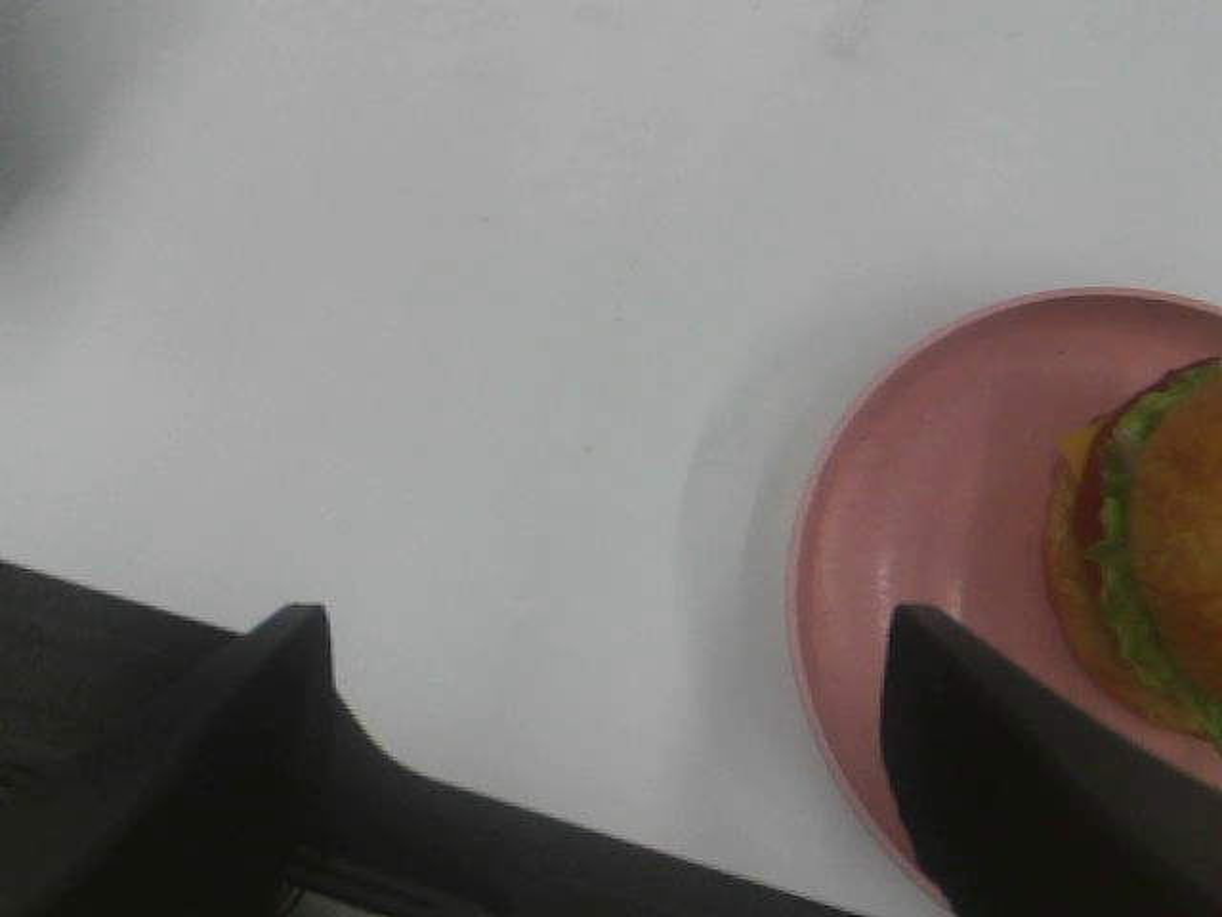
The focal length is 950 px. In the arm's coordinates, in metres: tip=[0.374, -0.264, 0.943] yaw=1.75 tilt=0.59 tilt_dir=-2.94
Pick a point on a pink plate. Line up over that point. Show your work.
Pink plate: pixel (927, 495)
Going straight down, the gripper lands at: (604, 651)
Gap right in the picture ≈ 0.108 m
Gap up in the picture ≈ 0.052 m
Picture right, in the arm's axes = (cos(yaw), sin(yaw)) = (cos(1.75), sin(1.75)) = (-0.178, 0.984)
Picture up, in the arm's axes = (-sin(yaw), cos(yaw)) = (-0.984, -0.178)
Move = gap right * picture right + gap up * picture up = 0.108 * (-0.178, 0.984) + 0.052 * (-0.984, -0.178) = (-0.070, 0.097) m
New position = tip + move = (0.374, -0.264) + (-0.070, 0.097) = (0.304, -0.167) m
Length of the move = sqrt((-0.070)^2 + 0.097^2) = 0.120 m
Lined up already (within 0.02 m)? 0.120 >= 0.02, so no
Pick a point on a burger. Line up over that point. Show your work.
Burger: pixel (1135, 511)
Going straight down, the gripper lands at: (604, 651)
Gap right in the picture ≈ 0.150 m
Gap up in the picture ≈ 0.041 m
Picture right, in the arm's axes = (cos(yaw), sin(yaw)) = (cos(1.75), sin(1.75)) = (-0.178, 0.984)
Picture up, in the arm's axes = (-sin(yaw), cos(yaw)) = (-0.984, -0.178)
Move = gap right * picture right + gap up * picture up = 0.150 * (-0.178, 0.984) + 0.041 * (-0.984, -0.178) = (-0.067, 0.140) m
New position = tip + move = (0.374, -0.264) + (-0.067, 0.140) = (0.307, -0.124) m
Length of the move = sqrt((-0.067)^2 + 0.140^2) = 0.155 m
Lined up already (within 0.02 m)? 0.155 >= 0.02, so no
